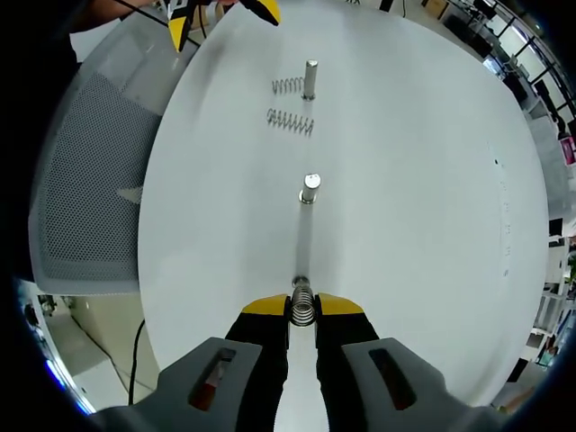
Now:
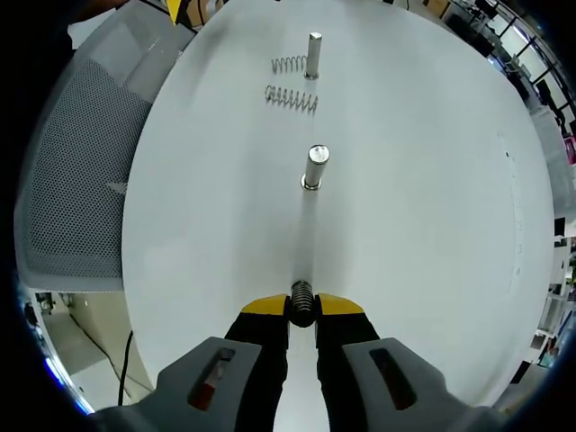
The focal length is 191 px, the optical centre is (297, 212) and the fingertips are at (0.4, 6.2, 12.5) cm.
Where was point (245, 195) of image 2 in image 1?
[250, 208]
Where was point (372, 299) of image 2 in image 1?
[362, 296]
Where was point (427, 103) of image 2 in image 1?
[417, 117]
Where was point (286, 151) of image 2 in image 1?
[285, 169]
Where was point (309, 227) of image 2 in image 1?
[306, 234]
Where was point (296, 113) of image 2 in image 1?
[294, 134]
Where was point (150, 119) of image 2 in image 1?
[160, 134]
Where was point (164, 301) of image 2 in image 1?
[177, 302]
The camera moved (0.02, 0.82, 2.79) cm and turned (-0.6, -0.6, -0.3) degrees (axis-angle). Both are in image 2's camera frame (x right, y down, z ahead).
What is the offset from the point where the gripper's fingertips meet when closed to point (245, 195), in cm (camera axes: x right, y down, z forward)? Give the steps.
Same point in image 1: (250, 208)
Lens distortion: small
Corrected for the turn = (250, 208) rotated by (0.6, 0.6, 0.3) degrees = (252, 206)
Shift in y = 206 − 195 = 11 px
Pixels from centre = 206 − 212 = -6 px
Depth = (focal length × move down − pixels from centre × move ahead) ÷ shift = (191 × 0.82 − (-6) × 2.79) ÷ 11 = (156.62 − (-16.74)) ÷ 11 = 173.36 ÷ 11 = 15.8 cm
Right of the camera = (x − centre x) × depth ÷ focal length = (245 − 297) × 15.8 ÷ 191 = -4.3 cm
Down from the camera = (y − centre y) × depth ÷ focal length = (195 − 212) × 15.8 ÷ 191 = -1.4 cm
Offset = (right, down, depth) − fingertips = (-4.3, -1.4, 15.8) − (0.4, 6.2, 12.5) = (-4.7, -7.6, 3.3) cm
Would closing now pinch that exact spot? no
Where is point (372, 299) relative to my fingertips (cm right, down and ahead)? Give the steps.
Same point in image 1: (362, 296)
Lens distortion: too large to triangulate
Depth by eye ≈ 14.4 cm
Right of the camera ≈ 6.5 cm
Down from the camera ≈ 7.5 cm
Offset = (right, down, depth) − fingertips = (6.5, 7.5, 14.4) − (0.4, 6.2, 12.5) = (6.1, 1.3, 1.9) cm
Would closing now pinch that exact spot? no
